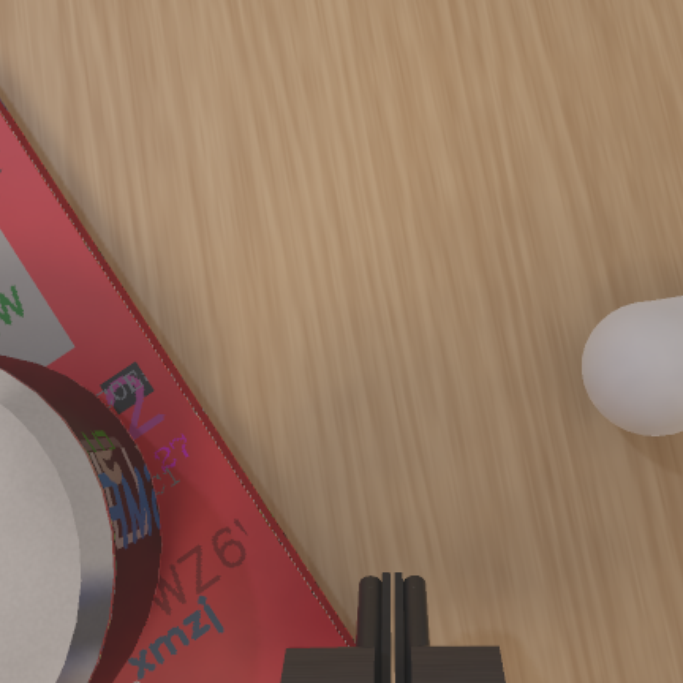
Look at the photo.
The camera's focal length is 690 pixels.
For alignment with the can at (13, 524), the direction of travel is left.
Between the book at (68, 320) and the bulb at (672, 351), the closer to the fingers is the bulb.
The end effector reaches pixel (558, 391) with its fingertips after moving 4.1 cm right, 2.4 cm up and 4.3 cm forward.
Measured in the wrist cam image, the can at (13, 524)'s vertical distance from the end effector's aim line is 2.7 cm up.
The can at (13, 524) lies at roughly 12.0 cm from the camera.
